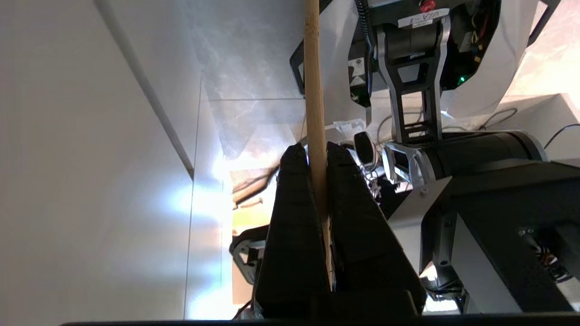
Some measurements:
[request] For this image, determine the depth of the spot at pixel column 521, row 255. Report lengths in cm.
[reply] 31.1
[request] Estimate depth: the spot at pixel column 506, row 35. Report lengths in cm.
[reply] 64.7
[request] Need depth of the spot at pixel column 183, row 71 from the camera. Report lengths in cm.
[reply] 70.2
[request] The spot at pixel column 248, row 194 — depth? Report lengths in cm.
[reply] 198.1
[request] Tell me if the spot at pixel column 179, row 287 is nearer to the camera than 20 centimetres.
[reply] No
